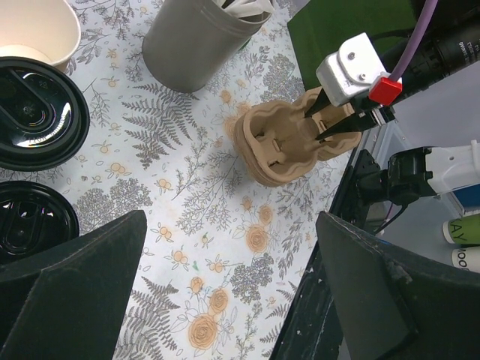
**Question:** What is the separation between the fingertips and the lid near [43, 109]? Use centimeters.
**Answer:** 18.0

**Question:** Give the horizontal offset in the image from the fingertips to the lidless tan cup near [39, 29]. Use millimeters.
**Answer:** left: 189

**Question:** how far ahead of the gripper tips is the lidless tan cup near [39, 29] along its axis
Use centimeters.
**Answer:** 21.1

